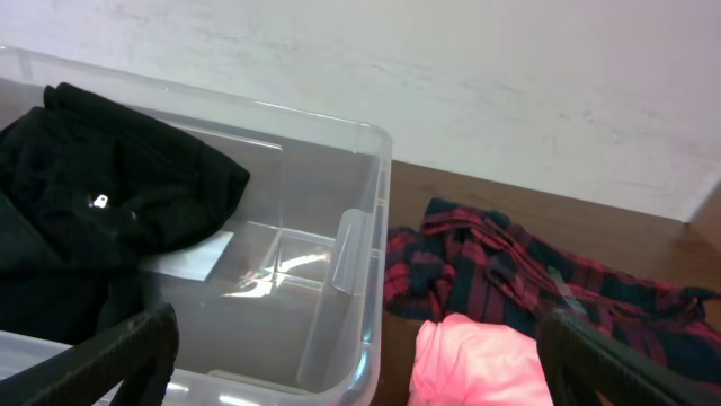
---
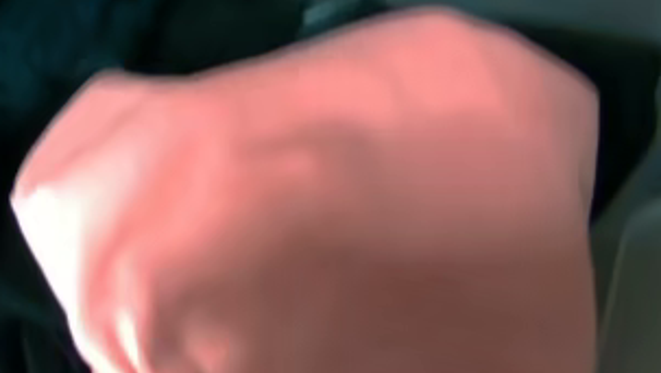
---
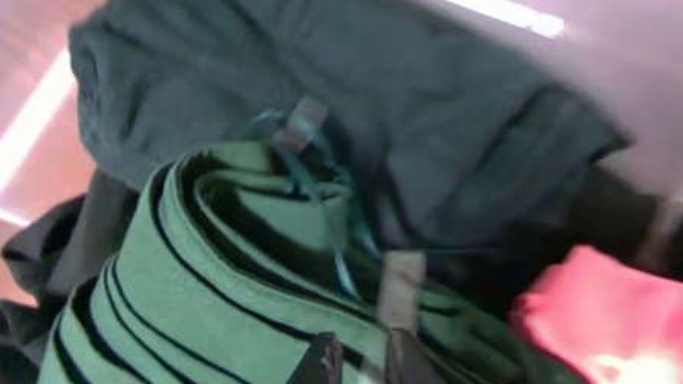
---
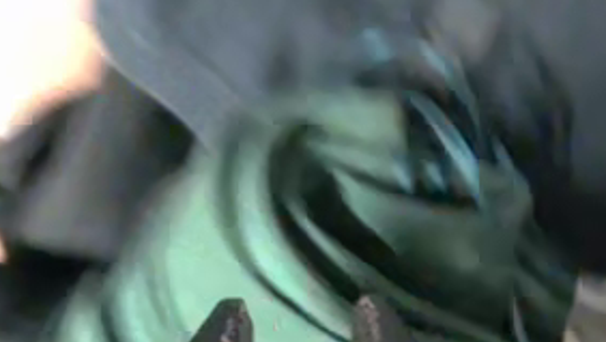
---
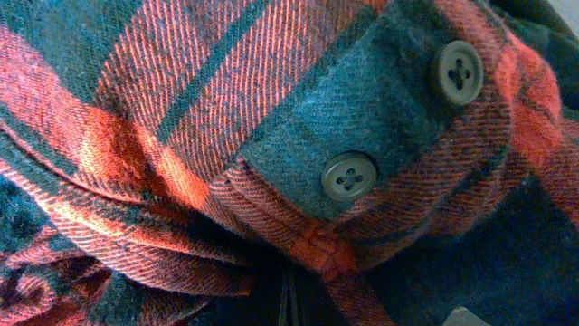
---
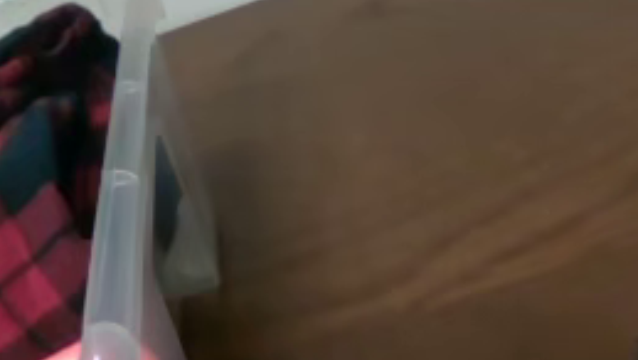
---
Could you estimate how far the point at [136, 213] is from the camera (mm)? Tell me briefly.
The camera is 201 millimetres from the point at [136, 213].
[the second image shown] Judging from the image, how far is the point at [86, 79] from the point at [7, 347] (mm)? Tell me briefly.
They're about 88 millimetres apart.
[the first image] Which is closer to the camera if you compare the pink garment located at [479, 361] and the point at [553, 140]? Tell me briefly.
The pink garment located at [479, 361], it seems.
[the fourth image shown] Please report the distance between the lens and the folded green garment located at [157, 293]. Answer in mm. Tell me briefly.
Approximately 136 millimetres.
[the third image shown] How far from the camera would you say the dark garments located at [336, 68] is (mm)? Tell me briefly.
Depth: 208 millimetres.
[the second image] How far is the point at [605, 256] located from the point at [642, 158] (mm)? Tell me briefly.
Around 31 millimetres.
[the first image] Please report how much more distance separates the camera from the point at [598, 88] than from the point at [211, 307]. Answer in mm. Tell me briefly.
Something like 245 millimetres.
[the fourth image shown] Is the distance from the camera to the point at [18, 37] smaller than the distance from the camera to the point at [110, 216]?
Nope.
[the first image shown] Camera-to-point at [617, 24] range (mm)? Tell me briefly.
It's about 495 millimetres away.
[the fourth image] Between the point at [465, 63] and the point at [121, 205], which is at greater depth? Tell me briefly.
The more distant is the point at [121, 205].
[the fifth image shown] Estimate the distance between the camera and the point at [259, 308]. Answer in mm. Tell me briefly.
Approximately 58 millimetres.
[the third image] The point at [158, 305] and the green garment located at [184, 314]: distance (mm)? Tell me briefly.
My estimate is 9 millimetres.
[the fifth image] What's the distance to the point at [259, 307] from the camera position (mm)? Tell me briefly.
About 58 millimetres from the camera.
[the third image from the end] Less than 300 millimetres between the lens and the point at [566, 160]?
Yep.
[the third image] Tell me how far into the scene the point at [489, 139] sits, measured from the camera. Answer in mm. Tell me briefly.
Estimated at 179 millimetres.
